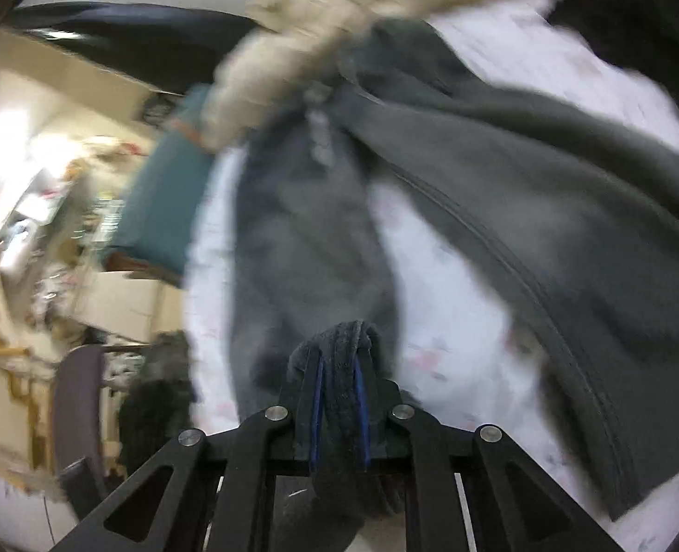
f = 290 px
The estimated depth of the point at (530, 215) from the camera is 6.5 inches.
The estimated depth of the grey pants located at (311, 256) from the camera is 12.2 inches.
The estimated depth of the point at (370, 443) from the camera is 2.6 inches.
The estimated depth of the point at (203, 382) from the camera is 13.7 inches.
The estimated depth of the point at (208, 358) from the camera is 14.4 inches.
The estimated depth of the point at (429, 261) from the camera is 9.0 inches.
